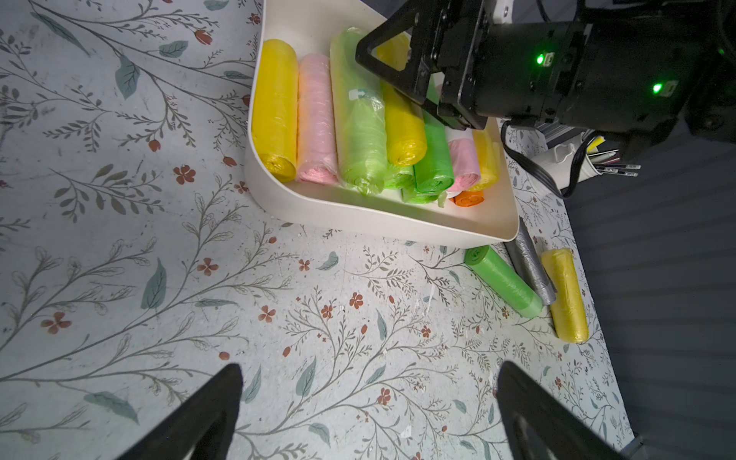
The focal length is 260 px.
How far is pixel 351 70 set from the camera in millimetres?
249

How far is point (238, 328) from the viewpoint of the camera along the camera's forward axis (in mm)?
216

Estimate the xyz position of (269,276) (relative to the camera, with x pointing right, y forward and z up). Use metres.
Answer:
(-0.091, 0.240, -0.041)

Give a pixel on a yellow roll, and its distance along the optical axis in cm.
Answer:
[565, 294], 47.0 cm

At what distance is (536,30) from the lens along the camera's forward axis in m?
0.154

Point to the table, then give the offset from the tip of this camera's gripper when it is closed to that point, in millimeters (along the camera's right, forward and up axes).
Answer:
(119, 238), offset (-184, 96, 44)

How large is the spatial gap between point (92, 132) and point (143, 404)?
0.193 meters

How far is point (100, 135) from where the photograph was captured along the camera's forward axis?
20.1cm

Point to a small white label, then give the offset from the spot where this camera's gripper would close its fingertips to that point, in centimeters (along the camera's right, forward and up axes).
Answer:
[359,94], offset (-0.8, 14.7, 16.9)

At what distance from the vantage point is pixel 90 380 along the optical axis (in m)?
0.165

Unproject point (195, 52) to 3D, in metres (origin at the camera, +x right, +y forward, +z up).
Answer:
(-0.174, 0.260, 0.168)

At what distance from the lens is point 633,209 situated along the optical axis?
1.972 feet

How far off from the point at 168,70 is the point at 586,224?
88.5 centimetres

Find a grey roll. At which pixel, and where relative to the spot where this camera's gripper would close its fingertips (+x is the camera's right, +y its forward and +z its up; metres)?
[530, 267], offset (0.275, 0.340, -0.009)

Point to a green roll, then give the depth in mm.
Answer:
(503,281), 382 mm

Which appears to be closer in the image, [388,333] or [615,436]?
[388,333]

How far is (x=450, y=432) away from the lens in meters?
0.298

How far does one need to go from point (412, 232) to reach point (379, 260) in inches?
2.08

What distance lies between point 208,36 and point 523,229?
50.8 cm

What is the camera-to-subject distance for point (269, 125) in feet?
0.755

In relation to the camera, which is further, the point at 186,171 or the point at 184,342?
the point at 186,171
